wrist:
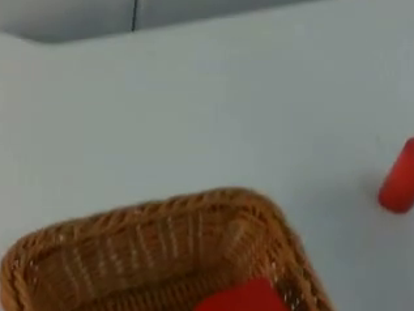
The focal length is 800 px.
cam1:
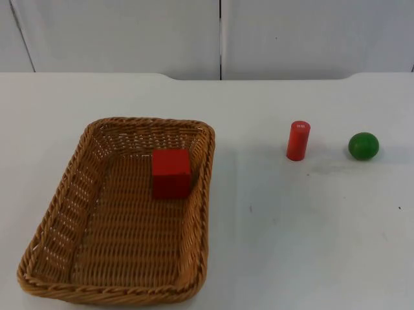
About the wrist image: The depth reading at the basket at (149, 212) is 52.0 cm.
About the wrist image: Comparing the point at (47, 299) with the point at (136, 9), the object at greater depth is the point at (136, 9).
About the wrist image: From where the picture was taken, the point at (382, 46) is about 77.4 cm away.
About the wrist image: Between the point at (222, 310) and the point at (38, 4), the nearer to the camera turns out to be the point at (222, 310).
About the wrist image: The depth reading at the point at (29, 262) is 48.4 cm.
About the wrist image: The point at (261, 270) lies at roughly 54.1 cm from the camera.
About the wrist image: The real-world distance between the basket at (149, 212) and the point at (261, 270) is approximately 8.7 cm.
